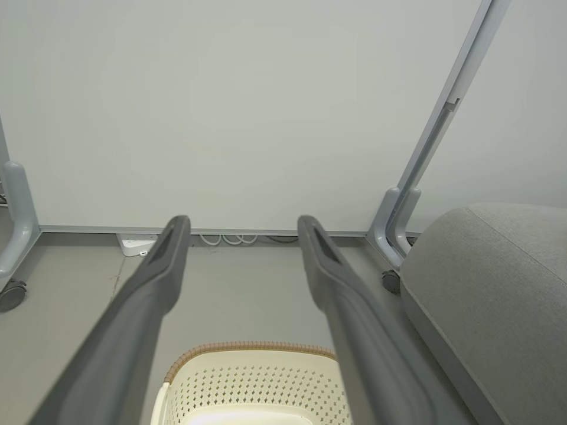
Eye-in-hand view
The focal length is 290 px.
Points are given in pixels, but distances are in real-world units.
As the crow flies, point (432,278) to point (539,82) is 0.620 metres.
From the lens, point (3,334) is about 0.479 metres away.
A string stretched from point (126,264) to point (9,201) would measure 0.289 metres.
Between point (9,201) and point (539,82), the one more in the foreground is point (9,201).
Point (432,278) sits 0.623 metres from the camera.
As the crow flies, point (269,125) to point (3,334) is 0.677 metres.
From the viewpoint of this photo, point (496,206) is 0.614 metres away.
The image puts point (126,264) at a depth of 0.696 metres.
